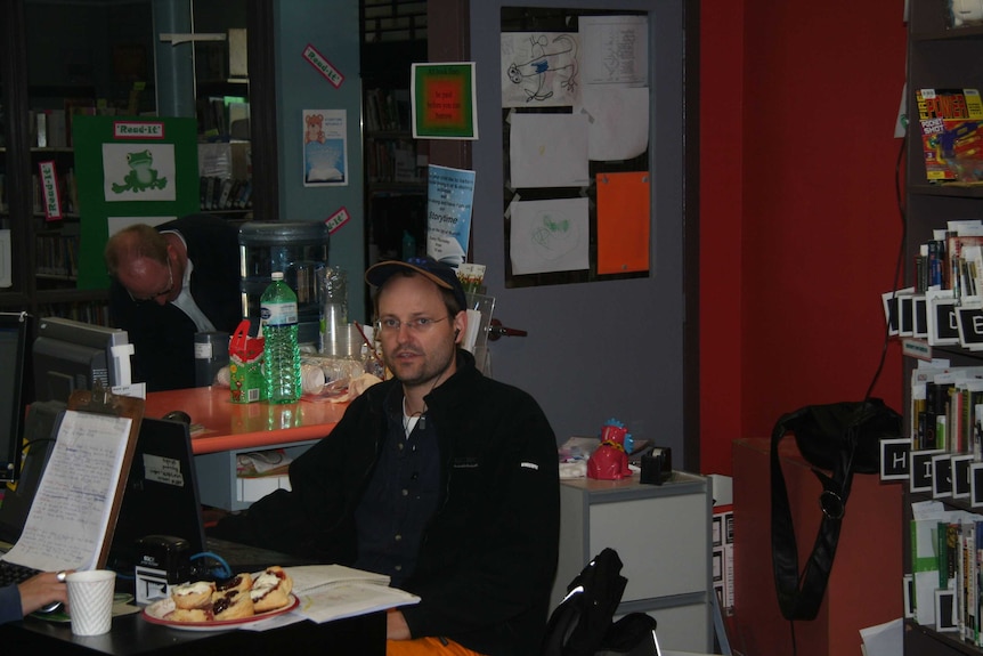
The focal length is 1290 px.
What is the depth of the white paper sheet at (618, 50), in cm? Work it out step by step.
Edges: (613, 15), (613, 84)
Actual size ≈ 24.8 cm
Size in the image = 84 − 15 = 69 px
Distance from the camera = focal length × actual size / size in the image = 1290 × 24.8 / 69 = 463.7 cm
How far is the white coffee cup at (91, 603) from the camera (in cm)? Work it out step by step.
Edges: (91, 570), (91, 637)
Actual size ≈ 10.2 cm
Size in the image = 637 − 570 = 67 px
Distance from the camera = focal length × actual size / size in the image = 1290 × 10.2 / 67 = 196.4 cm
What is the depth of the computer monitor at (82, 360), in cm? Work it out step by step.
Edges: (31, 353), (133, 353)
Actual size ≈ 22.9 cm
Size in the image = 133 − 31 = 102 px
Distance from the camera = focal length × actual size / size in the image = 1290 × 22.9 / 102 = 289.6 cm
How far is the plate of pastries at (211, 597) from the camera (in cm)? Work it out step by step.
Edges: (143, 618), (292, 589)
Actual size ≈ 23.5 cm
Size in the image = √((292 − 143)² + (618 − 589)²) = 152 px
Distance from the camera = focal length × actual size / size in the image = 1290 × 23.5 / 152 = 199.4 cm
